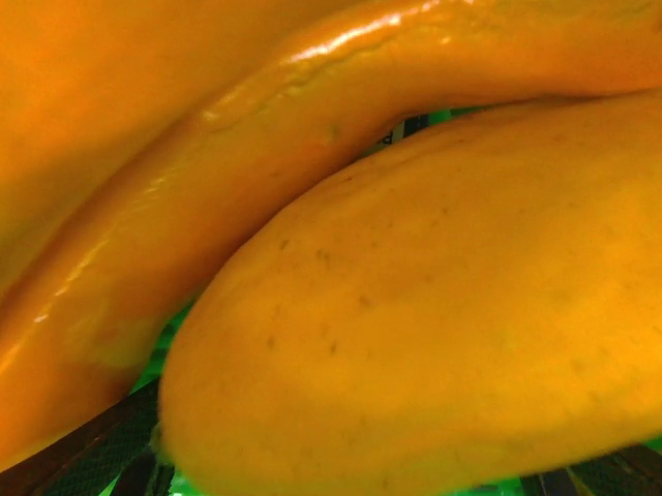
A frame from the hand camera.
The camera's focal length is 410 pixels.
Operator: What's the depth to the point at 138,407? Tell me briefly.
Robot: The camera is 7.6 centimeters from the point at 138,407.
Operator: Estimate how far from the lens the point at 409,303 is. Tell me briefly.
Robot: The point at 409,303 sits about 5.9 centimeters away.
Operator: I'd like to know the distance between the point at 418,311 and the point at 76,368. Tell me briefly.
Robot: Approximately 6.9 centimeters.
